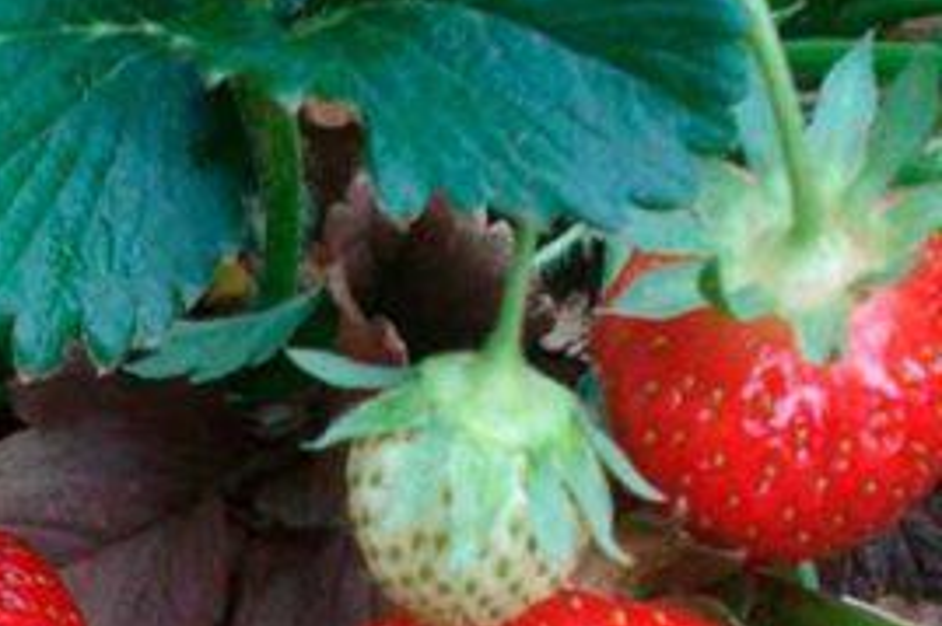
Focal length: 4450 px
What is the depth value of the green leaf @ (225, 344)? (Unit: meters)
Somewhere near 0.341 m.
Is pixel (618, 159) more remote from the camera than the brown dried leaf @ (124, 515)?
No
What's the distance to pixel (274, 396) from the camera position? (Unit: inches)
14.2 in from the camera.
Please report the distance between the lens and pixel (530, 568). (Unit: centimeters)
Close to 30.9 cm.
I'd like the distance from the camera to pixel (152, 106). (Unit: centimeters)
Somewhere near 32.9 cm.
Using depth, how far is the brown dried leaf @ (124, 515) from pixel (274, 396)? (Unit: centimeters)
Best guess: 1.6 cm.
